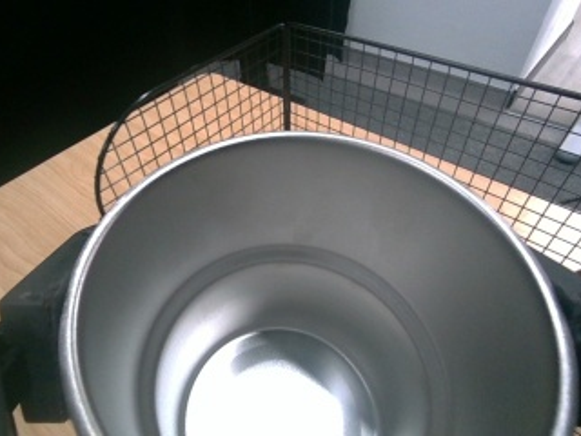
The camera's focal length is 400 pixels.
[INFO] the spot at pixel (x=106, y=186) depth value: 43.1 centimetres
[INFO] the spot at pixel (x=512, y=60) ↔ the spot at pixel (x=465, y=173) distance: 140.0 centimetres
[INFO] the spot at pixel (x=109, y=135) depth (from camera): 23.9 centimetres
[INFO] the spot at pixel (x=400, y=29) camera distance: 170.4 centimetres
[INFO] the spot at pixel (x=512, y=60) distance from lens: 156.0 centimetres
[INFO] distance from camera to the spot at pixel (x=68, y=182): 43.8 centimetres
